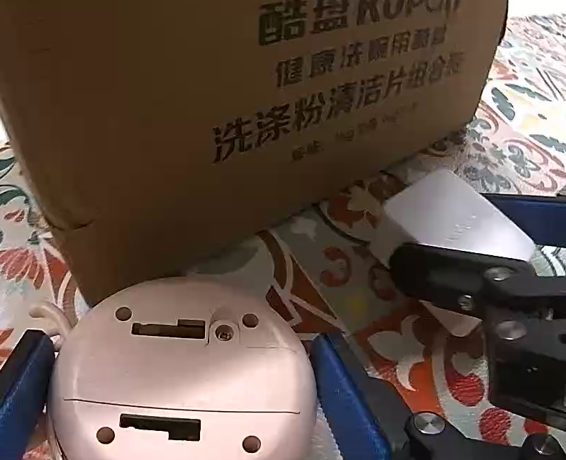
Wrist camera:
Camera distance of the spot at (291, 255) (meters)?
0.169m

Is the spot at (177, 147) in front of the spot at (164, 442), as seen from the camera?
no

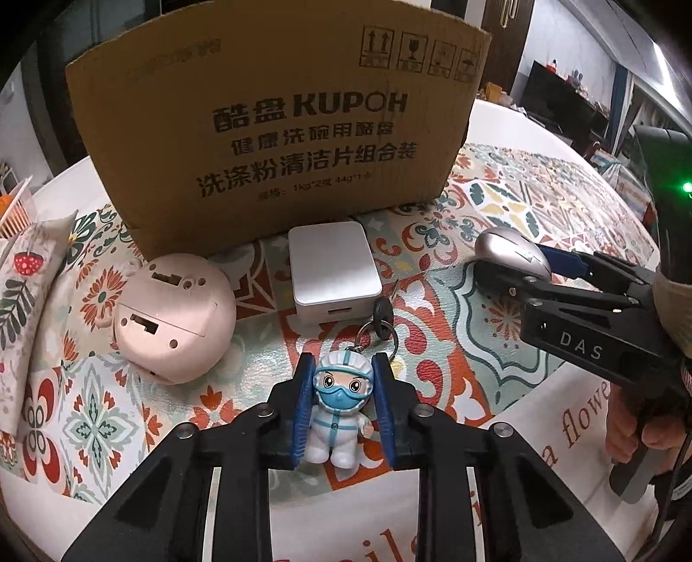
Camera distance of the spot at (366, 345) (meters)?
0.136m

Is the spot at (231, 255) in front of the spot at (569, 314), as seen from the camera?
no

